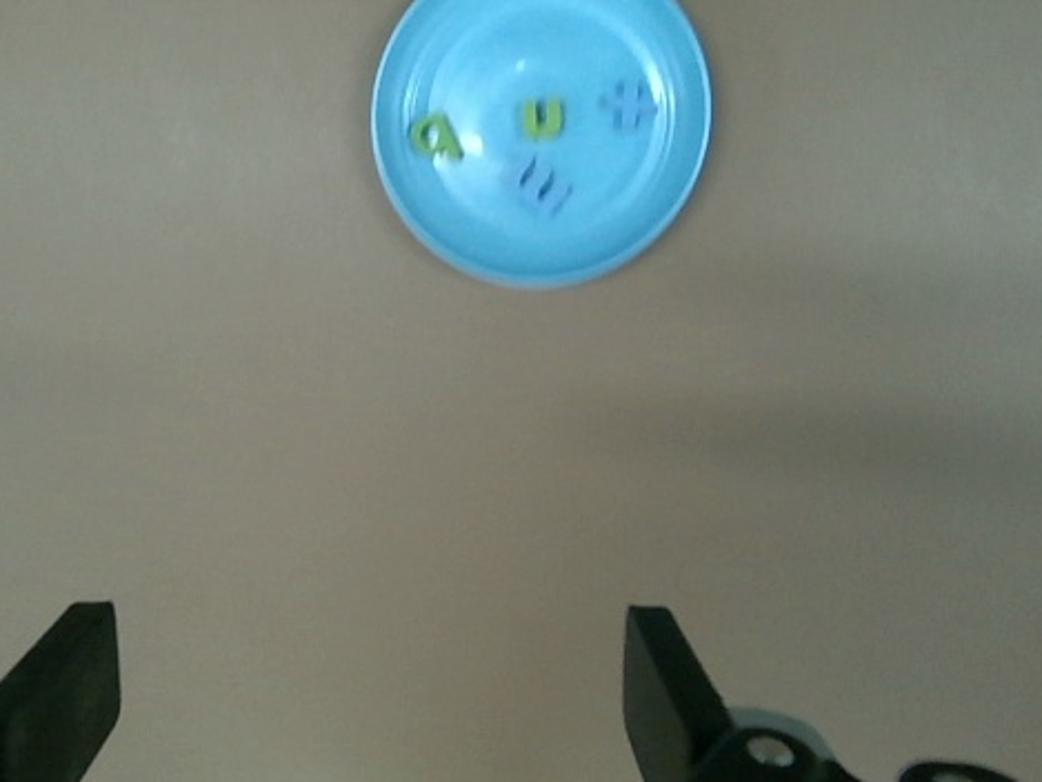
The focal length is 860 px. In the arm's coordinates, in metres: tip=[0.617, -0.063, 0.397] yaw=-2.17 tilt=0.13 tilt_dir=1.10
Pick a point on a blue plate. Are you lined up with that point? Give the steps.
Blue plate: at (452, 221)
Going straight down, the gripper lands at: (487, 359)
Gap right in the picture ≈ -0.020 m
Gap up in the picture ≈ 0.089 m
Picture right, in the arm's axes = (cos(yaw), sin(yaw)) = (cos(-2.17), sin(-2.17)) = (-0.564, -0.826)
Picture up, in the arm's axes = (-sin(yaw), cos(yaw)) = (0.826, -0.564)
Move = gap right × picture right + gap up × picture up = -0.020 × (-0.564, -0.826) + 0.089 × (0.826, -0.564) = (0.085, -0.034) m
New position = tip + move = (0.617, -0.063) + (0.085, -0.034) = (0.702, -0.097) m
Length of the move = √(0.085² + (-0.034)²) = 0.092 m
Lined up (within 0.02 m)? 0.092 ≥ 0.02, so no
